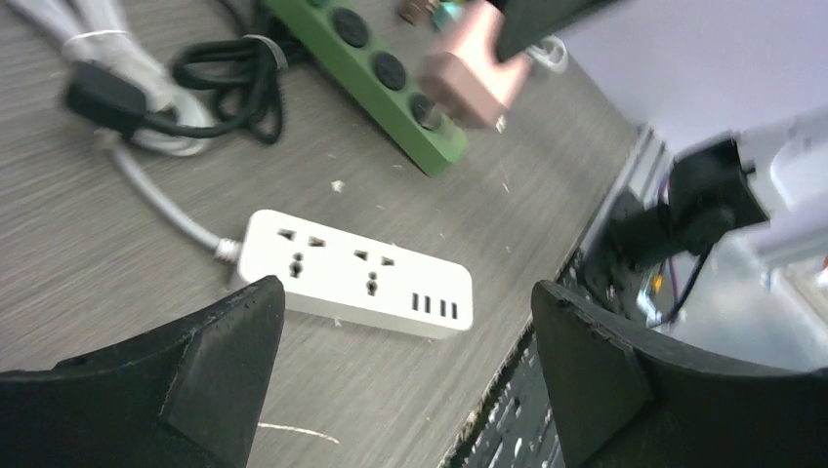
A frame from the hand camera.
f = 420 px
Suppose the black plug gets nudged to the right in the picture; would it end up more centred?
Yes.
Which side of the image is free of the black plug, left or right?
Right.
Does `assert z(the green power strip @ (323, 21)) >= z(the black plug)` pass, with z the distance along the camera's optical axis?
Yes.
